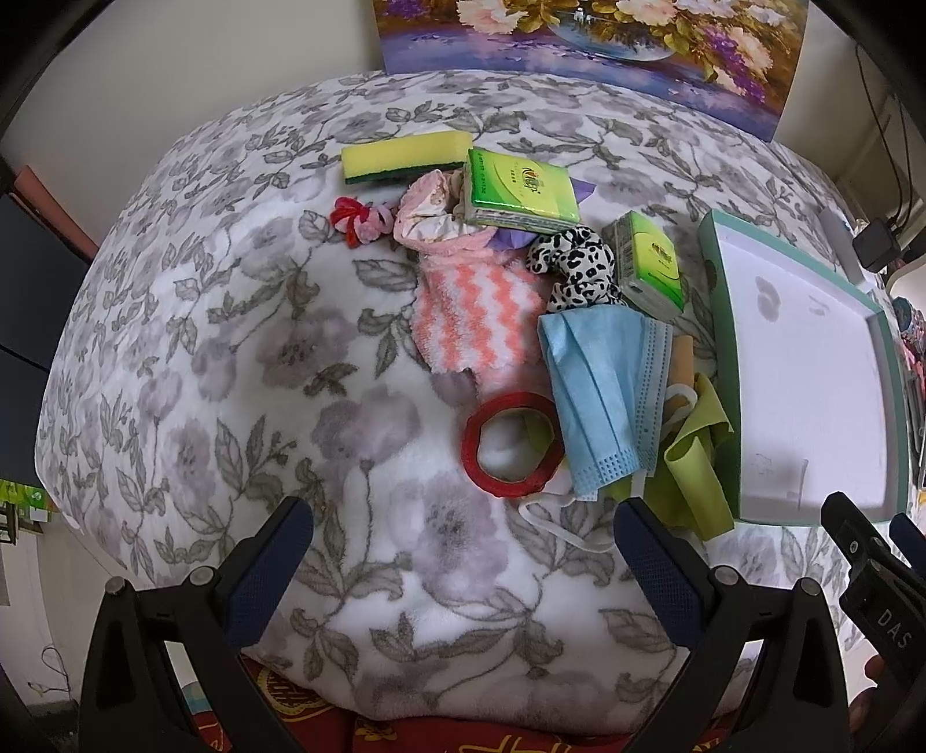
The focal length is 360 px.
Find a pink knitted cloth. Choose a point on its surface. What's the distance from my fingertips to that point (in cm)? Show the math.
Where the fingertips would meet: pixel (460, 490), depth ≈ 13.1 cm
Pink knitted cloth: pixel (477, 309), depth ≈ 18.8 cm
Ahead = object depth - fingertip depth = 18.8 - 13.1 = 5.7 cm
Right of the fingertips ≈ 0.9 cm
Down from the fingertips ≈ -8.3 cm
Straight-line distance = sqrt(ahead^2 + right^2 + down^2) = sqrt(5.7^2 + 0.9^2 + (-8.3)^2) = 10.1 cm
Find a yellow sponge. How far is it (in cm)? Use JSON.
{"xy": [406, 155], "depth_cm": 20.3}
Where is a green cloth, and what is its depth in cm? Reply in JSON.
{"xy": [683, 492], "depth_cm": 12.6}
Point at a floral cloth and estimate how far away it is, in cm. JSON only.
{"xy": [239, 362], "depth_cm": 22.3}
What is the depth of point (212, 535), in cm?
18.9
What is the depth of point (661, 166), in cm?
24.9
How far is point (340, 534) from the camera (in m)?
0.18
